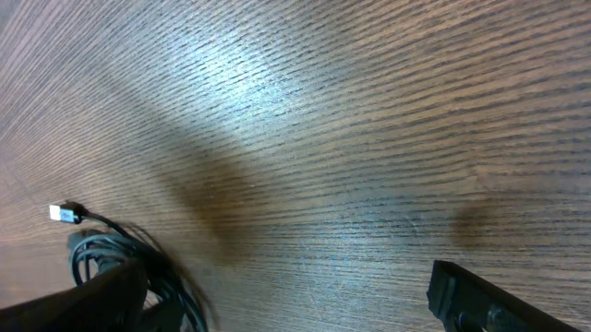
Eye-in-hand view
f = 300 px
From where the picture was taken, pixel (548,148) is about 80 millimetres away.
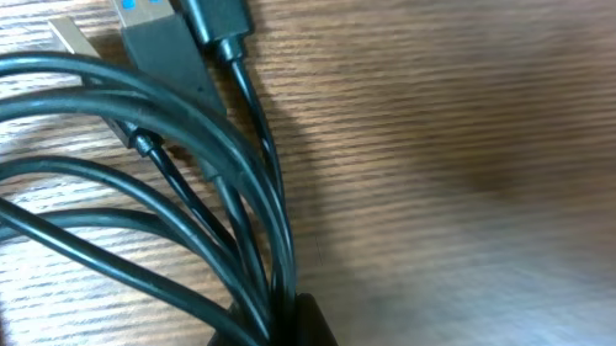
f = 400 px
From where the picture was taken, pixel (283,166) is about 102 millimetres away.
